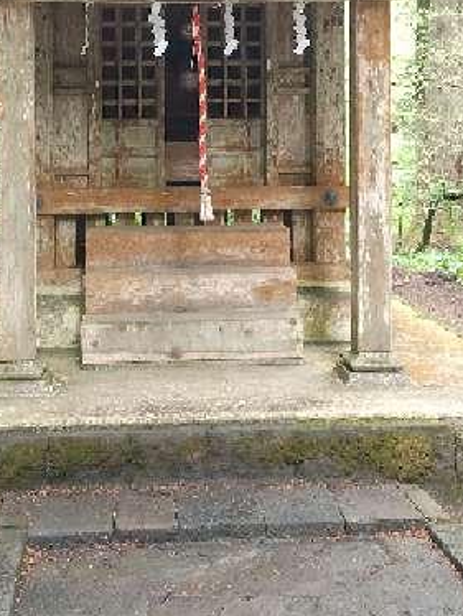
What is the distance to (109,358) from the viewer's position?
20.1 feet

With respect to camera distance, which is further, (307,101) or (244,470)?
(307,101)

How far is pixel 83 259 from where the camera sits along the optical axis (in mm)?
6633

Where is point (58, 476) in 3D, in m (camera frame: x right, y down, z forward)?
(-0.91, 0.86, 4.88)

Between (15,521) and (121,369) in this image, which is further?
(121,369)

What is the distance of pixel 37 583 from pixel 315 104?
12.8 feet

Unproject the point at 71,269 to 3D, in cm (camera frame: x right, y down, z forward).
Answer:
(-116, -29, 653)

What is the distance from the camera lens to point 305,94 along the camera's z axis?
21.5 feet

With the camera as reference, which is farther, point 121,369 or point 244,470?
point 121,369

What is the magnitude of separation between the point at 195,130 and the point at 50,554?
347 centimetres

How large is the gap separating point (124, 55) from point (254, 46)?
0.97 meters

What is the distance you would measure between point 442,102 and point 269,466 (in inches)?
327

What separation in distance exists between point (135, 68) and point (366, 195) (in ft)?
6.72

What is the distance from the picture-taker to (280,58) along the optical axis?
21.2ft

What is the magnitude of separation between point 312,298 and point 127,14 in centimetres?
247

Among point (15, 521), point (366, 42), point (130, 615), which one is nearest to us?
point (130, 615)

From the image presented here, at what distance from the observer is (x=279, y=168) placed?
21.7 ft

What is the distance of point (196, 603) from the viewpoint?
3845mm

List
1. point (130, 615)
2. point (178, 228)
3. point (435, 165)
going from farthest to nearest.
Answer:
point (435, 165), point (178, 228), point (130, 615)

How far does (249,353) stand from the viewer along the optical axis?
6.24 meters

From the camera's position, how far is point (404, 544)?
438cm

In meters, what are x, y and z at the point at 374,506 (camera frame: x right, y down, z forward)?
(0.70, 0.95, 4.67)

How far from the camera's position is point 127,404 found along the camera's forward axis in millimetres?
5275
